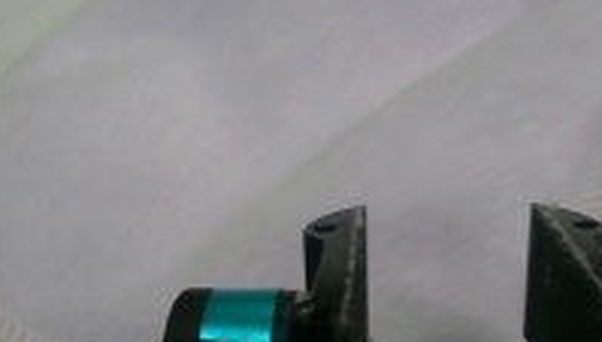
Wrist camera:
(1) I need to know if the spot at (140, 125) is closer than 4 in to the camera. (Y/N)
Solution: N
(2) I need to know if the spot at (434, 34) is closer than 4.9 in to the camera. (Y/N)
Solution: N
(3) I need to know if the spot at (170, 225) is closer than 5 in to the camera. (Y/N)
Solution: N
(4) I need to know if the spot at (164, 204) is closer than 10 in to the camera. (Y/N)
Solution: Y
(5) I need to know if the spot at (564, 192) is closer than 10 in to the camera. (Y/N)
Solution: Y
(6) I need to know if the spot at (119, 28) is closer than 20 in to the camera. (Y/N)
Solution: Y
